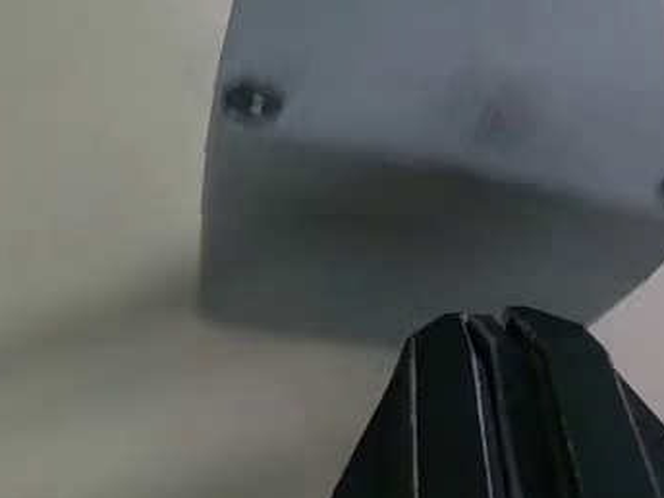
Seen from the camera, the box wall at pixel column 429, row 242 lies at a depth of 11.5 cm.
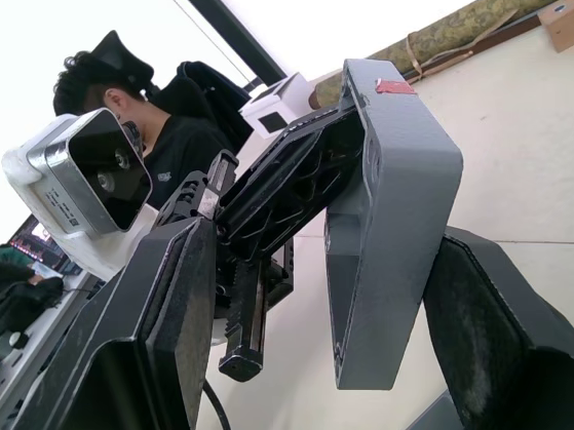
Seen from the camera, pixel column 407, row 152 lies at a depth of 7.5 cm.
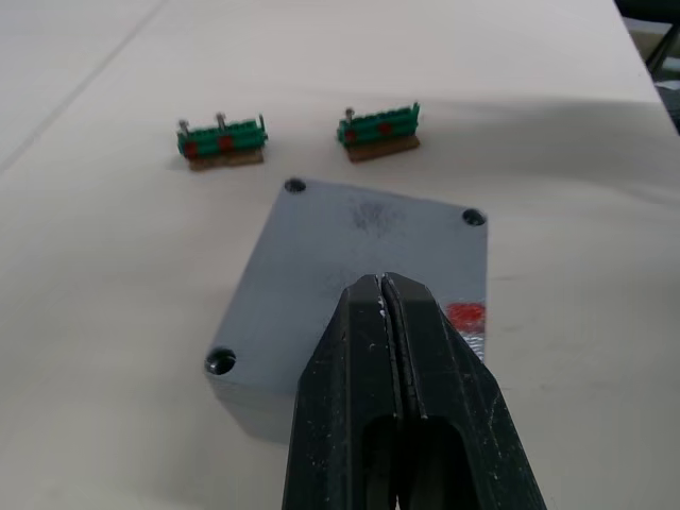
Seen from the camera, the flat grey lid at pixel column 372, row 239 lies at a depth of 12.9 cm.
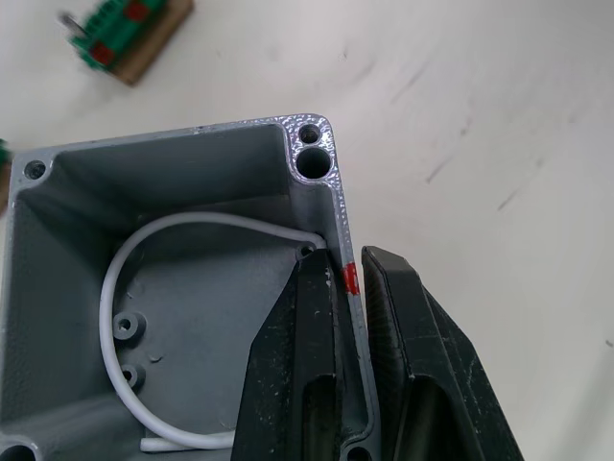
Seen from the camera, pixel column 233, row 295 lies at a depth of 10.8 cm.
